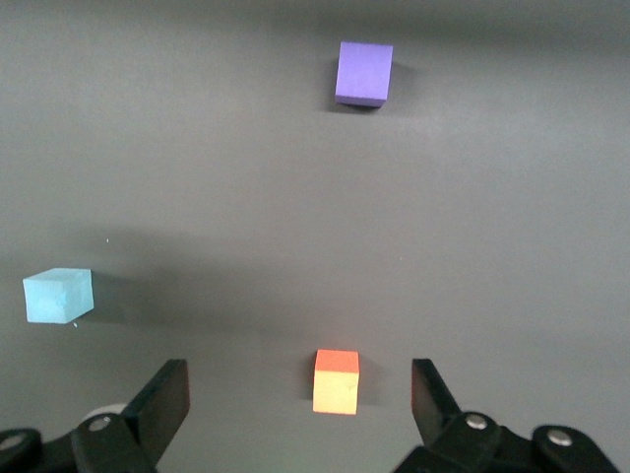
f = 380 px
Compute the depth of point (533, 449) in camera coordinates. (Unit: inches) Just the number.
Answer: 3.9
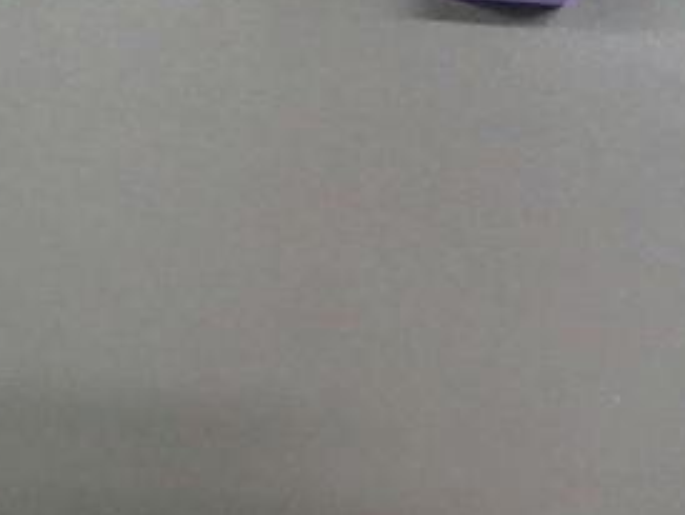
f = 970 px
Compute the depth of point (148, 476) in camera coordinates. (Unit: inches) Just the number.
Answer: 21.6
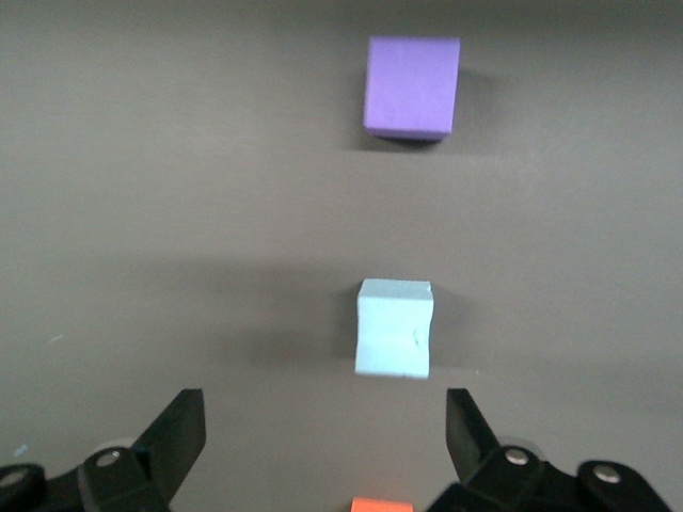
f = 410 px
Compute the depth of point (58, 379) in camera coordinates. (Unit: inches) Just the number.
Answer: 17.3
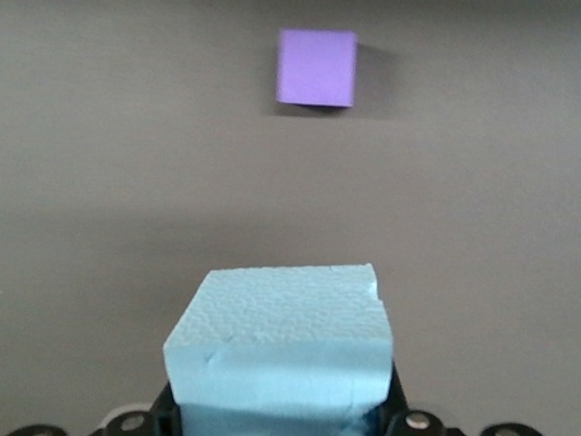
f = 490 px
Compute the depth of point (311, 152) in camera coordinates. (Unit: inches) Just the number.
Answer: 18.7
